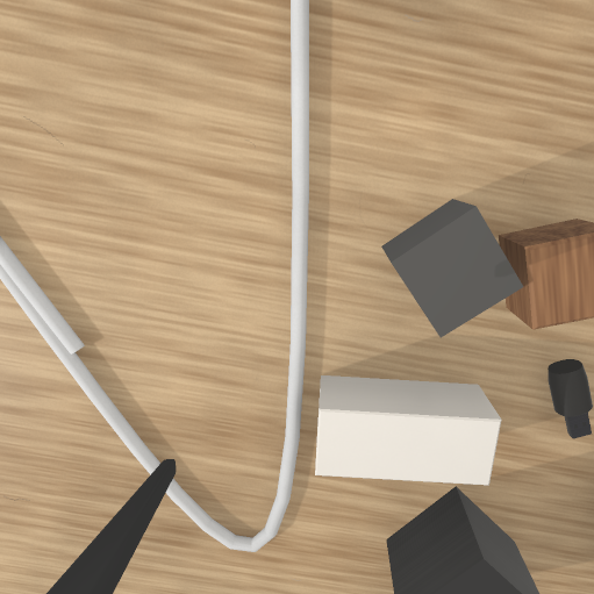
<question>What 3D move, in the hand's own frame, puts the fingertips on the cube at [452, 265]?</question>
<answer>The move is 26mm to the right, 39mm up and 55mm forward.</answer>
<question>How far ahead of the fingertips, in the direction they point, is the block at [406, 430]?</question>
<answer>About 58mm, forward only.</answer>
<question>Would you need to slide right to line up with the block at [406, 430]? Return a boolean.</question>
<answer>True</answer>
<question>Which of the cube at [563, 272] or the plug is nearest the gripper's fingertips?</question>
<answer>The cube is the nearer one.</answer>
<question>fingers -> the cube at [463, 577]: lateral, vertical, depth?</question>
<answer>36mm to the right, 78mm down and 47mm forward.</answer>
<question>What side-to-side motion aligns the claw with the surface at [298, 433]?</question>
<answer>From here, 29mm to the left.</answer>
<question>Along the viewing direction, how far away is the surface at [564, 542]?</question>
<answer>It's about 233mm away.</answer>
